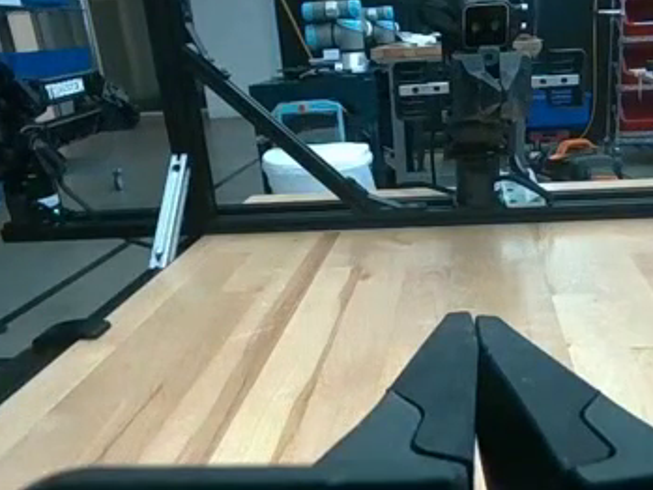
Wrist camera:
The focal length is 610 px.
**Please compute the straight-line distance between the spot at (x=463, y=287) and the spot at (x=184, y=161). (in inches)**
15.6 inches

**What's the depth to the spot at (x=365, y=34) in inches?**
110.6 inches

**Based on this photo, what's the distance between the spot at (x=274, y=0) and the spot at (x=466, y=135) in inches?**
187.9 inches

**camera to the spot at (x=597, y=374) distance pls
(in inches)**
15.9 inches

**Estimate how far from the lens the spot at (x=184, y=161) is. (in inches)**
30.8 inches

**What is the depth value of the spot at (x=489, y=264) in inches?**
24.1 inches

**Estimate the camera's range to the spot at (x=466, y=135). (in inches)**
27.6 inches

